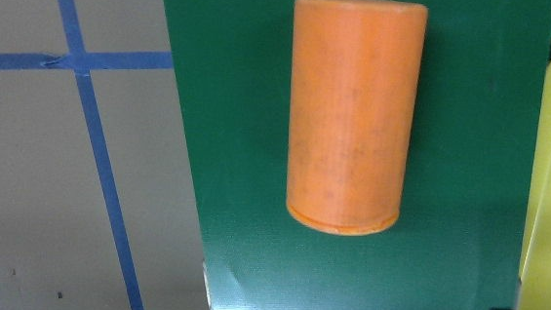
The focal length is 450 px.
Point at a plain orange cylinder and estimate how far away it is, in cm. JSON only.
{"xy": [356, 46], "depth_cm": 14.5}
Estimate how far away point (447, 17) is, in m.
0.17
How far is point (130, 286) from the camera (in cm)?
33.3
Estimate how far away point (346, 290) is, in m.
0.22
